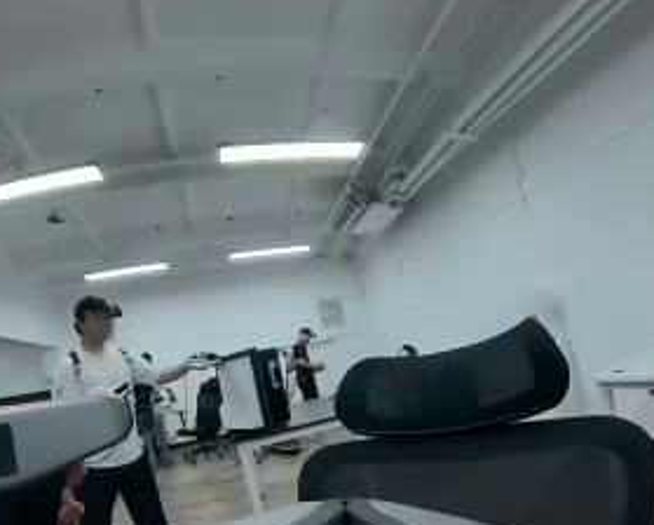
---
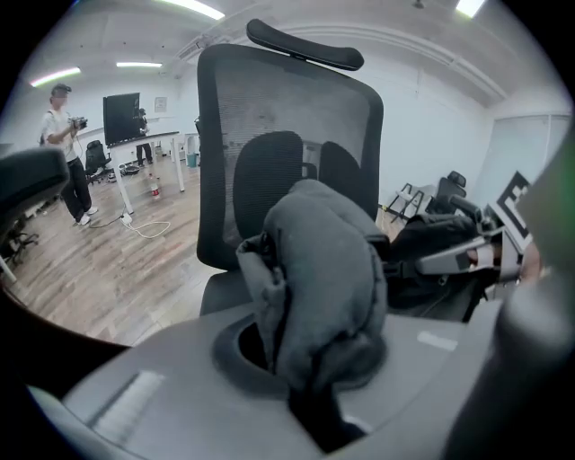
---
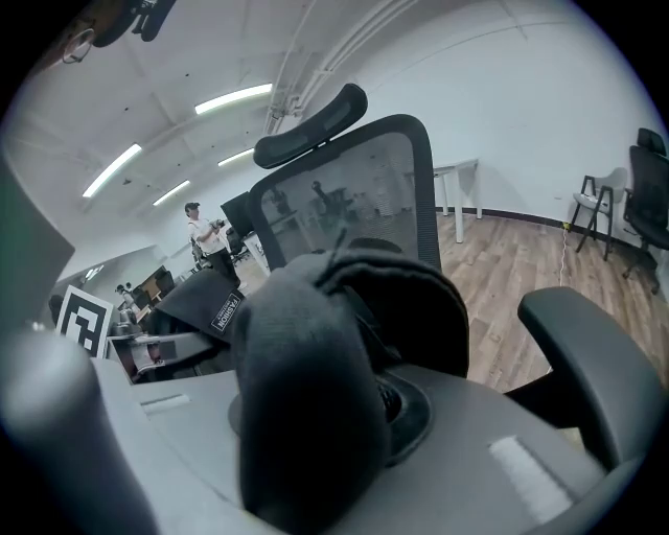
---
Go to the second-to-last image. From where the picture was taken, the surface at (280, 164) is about 0.25 metres away.
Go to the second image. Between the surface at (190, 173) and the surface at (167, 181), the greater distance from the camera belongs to the surface at (190, 173).
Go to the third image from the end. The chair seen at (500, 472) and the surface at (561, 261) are 2.75 metres apart.
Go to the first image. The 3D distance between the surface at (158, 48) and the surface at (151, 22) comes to 0.28 metres.
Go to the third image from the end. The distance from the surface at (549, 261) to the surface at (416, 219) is 2.28 metres.
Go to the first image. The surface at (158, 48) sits 2.63 metres from the camera.
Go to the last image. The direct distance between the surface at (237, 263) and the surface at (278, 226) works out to 5.21 metres.
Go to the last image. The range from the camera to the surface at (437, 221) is 1.92 metres.
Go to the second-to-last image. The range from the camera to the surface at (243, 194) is 0.24 metres.
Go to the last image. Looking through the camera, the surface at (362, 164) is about 0.34 metres away.
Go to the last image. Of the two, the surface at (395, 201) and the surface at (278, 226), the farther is the surface at (278, 226).
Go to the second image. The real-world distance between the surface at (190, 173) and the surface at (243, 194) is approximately 2.83 metres.
